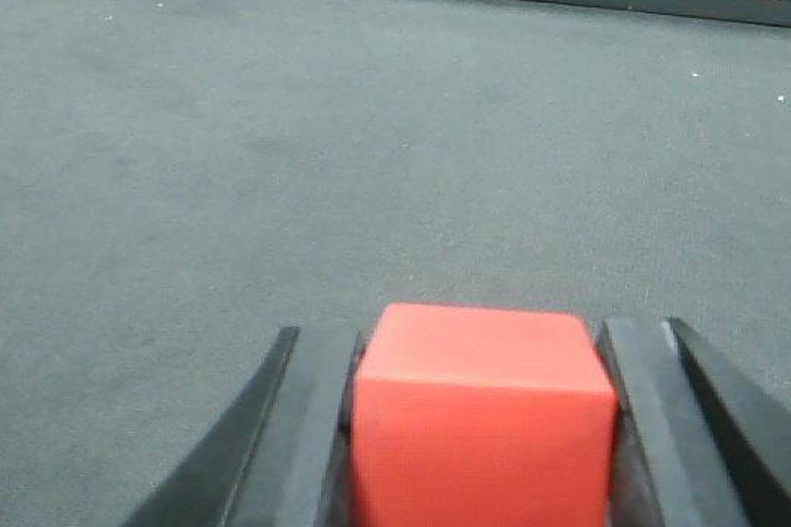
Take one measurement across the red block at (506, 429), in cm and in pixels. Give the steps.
Physical size ≈ 3.2 cm
Opposite edges: (352, 429), (612, 429)
Apparent size = 612 - 352 = 260 px
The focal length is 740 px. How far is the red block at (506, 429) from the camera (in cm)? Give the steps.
Depth = focal length × physical size / apparent size = 740 × 3.2 / 260 = 9.1 cm
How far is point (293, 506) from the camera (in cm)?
7.5
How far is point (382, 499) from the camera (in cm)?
9.4
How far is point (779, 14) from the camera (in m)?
0.92
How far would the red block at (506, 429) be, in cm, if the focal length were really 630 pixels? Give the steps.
Depth = focal length × physical size / apparent size = 630 × 3.2 / 260 = 7.8 cm
